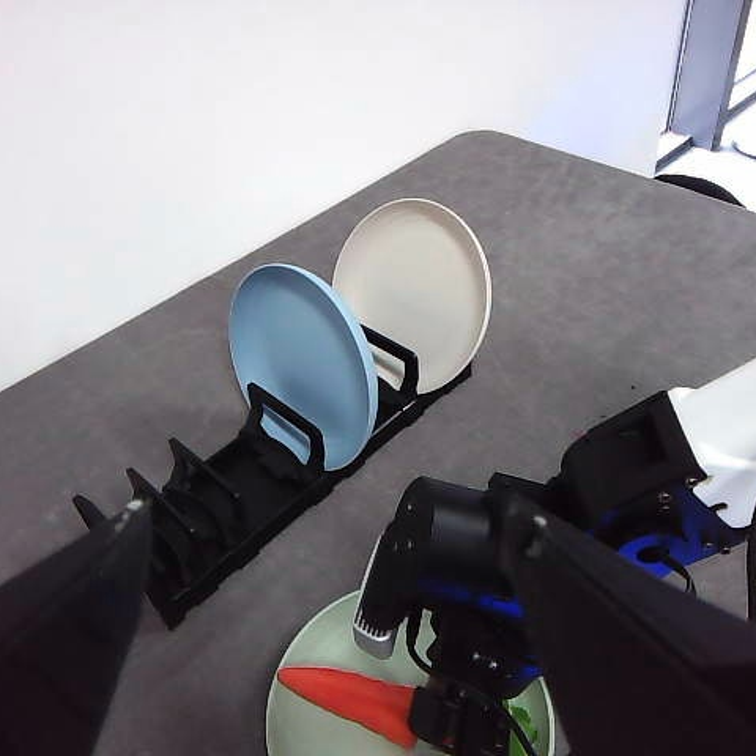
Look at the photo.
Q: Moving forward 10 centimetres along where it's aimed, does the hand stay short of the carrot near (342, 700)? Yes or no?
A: Yes
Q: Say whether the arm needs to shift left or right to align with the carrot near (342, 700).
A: right
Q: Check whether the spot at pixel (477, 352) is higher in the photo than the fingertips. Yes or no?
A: Yes
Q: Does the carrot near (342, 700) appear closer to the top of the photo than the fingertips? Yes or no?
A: No
